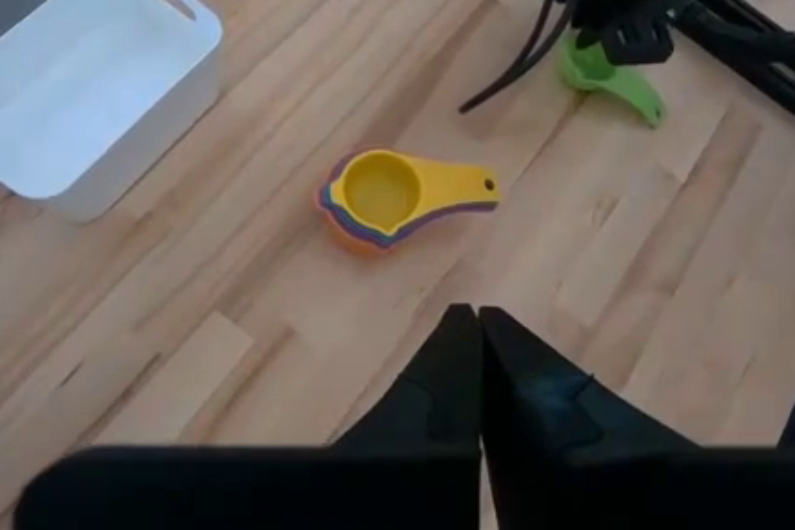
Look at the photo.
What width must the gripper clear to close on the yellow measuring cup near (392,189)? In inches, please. 2.5
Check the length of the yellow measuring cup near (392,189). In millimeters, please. 119
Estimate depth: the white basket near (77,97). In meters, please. 0.496
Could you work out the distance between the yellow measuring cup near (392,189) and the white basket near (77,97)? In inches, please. 11.2
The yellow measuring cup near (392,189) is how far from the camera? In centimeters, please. 47.2
